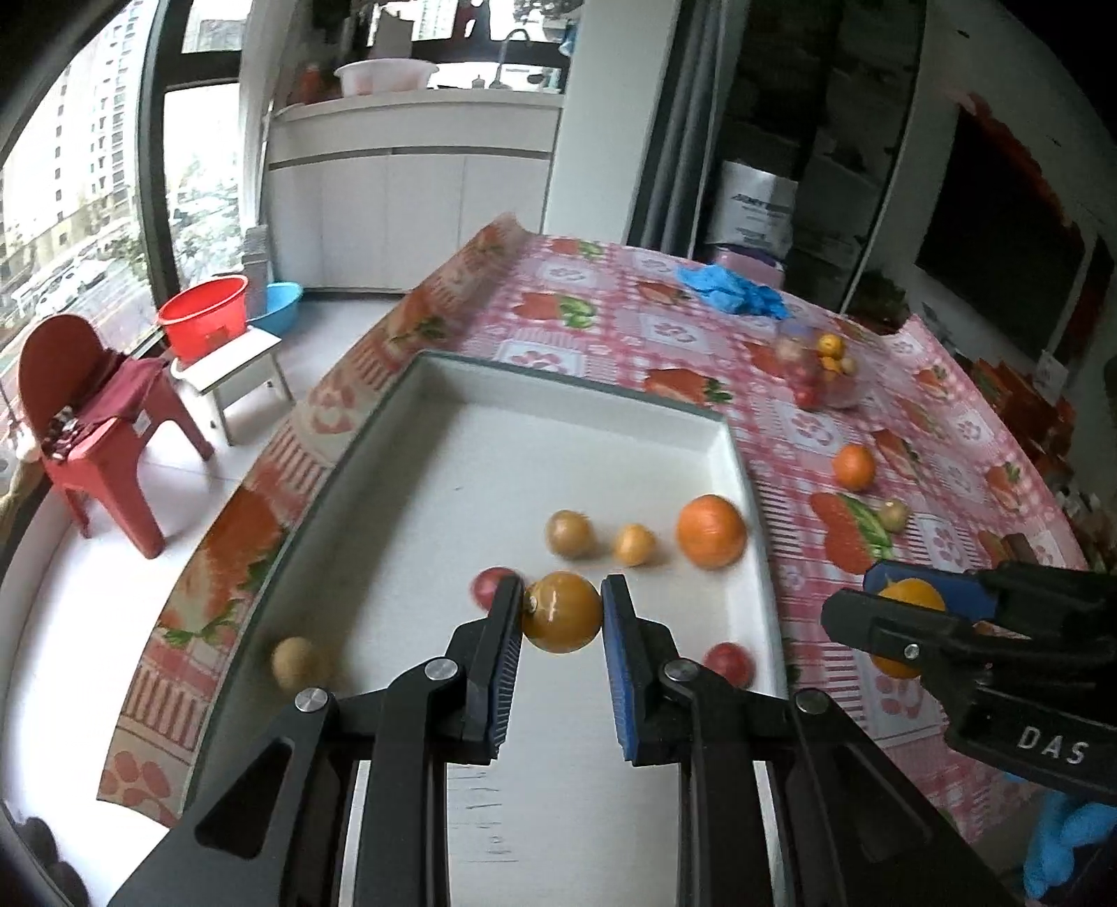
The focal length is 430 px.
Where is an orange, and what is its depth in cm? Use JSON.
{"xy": [711, 534], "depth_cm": 20.1}
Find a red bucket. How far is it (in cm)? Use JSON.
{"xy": [223, 316], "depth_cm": 91.7}
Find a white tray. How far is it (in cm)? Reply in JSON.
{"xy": [455, 474], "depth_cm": 23.9}
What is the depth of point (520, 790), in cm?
13.1
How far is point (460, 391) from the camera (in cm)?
28.1
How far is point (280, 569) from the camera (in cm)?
14.6
